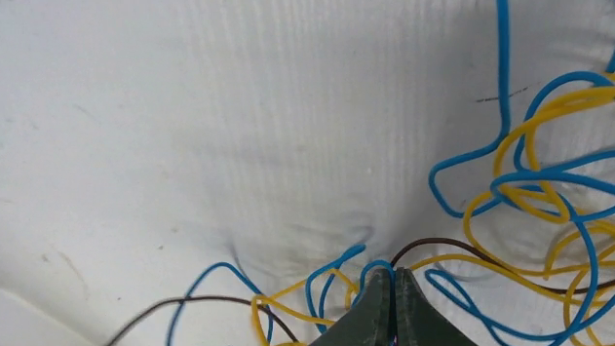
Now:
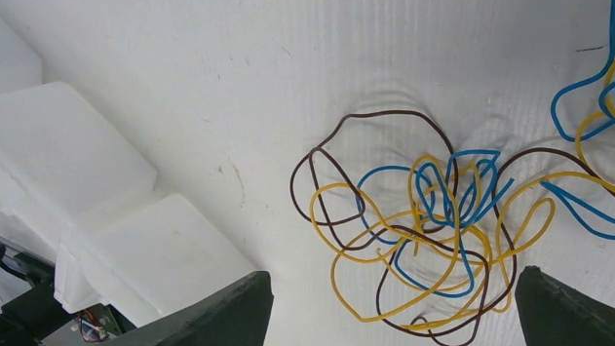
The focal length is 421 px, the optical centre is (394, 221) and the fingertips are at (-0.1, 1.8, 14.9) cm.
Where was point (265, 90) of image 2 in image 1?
[73, 161]
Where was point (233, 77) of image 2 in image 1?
[21, 145]
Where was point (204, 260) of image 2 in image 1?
out of view
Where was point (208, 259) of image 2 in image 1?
out of view
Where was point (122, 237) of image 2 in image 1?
out of view
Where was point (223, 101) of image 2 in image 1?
[21, 177]
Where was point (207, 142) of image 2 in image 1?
[17, 227]
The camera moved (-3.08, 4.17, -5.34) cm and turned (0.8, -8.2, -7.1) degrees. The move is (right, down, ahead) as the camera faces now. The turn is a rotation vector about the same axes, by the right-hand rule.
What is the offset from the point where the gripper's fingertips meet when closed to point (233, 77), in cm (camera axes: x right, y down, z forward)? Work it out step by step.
Same point in image 1: (21, 145)
Lens distortion: small
With the camera's turn undone = (21, 145) rotated by (-0.8, 8.2, 7.1) degrees = (128, 121)
Shift in x = 128 - 233 = -105 px
Pixels from centre = 128 - 394 = -266 px
Depth = (focal length × move right - pixels from centre × move ahead) / shift = (421 × (-3.08) - (-266) × (-5.34)) / (-105) = (-1296.68 - 1420.44) / (-105) = -2717.12 / (-105) = 25.9 cm
Right of the camera = (x - centre x) × depth / focal length = (233 - 394) × 25.9 / 421 = -9.9 cm
Down from the camera = (y - centre y) × depth / focal length = (77 - 221) × 25.9 / 421 = -8.9 cm
From the fingertips = (right, down, depth) - fingertips = (-9.9, -8.9, 25.9) - (-0.1, 1.8, 14.9) = (-9.8, -10.7, 11.0) cm
Between the fingers? no
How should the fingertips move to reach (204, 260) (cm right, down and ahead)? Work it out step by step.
Same point in image 1: out of view, so can't triangulate
Depth by eye ≈ 31.9 cm
Right of the camera = (x - centre x) × depth / focal length = (204 - 394) × 31.9 / 421 = -14.4 cm
Down from the camera = (y - centre y) × depth / focal length = (260 - 221) × 31.9 / 421 = 3.0 cm
From the fingertips = (right, down, depth) - fingertips = (-14.4, 3.0, 31.9) - (-0.1, 1.8, 14.9) = (-14.3, 1.2, 17.0) cm
Between the fingers? no
